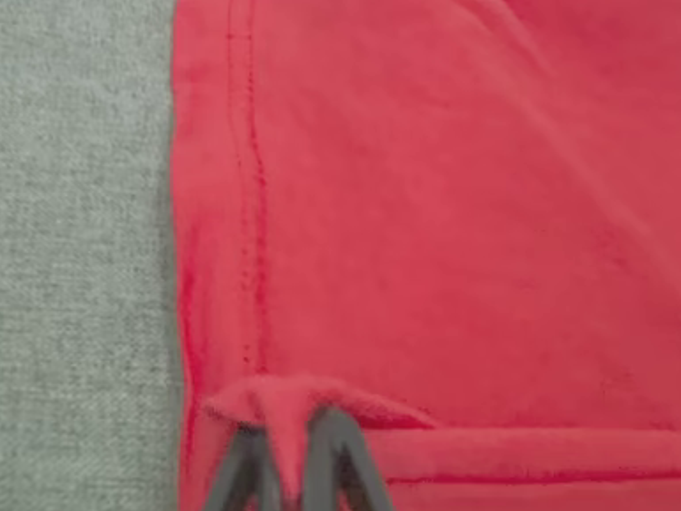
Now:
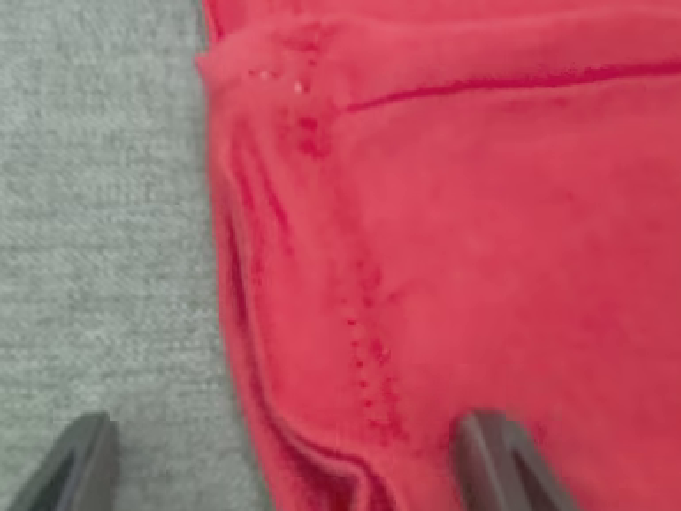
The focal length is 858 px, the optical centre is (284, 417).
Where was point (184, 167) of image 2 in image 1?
out of view
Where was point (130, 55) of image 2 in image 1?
[103, 386]
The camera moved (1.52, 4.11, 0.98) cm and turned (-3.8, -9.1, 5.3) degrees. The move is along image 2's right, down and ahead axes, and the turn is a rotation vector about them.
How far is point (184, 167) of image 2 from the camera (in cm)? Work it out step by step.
Same point in image 1: out of view, so can't triangulate
Depth ≈ 11.8 cm
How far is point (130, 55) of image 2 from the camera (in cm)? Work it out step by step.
Same point in image 1: (103, 386)
Lens distortion: small
Without the rotation = (103, 386) rotated by (3.8, 9.1, -5.3) degrees = (237, 340)
Disparity in y = 340 - 55 = 285 px
Pixels from centre = 340 - 417 = -77 px
Depth = (focal length * move down - pixels from centre * move ahead) / disparity = (858 * 4.11 - (-77) * 0.98) / 285 = (3526.38 - (-75.46)) / 285 = 3601.84 / 285 = 12.6 cm
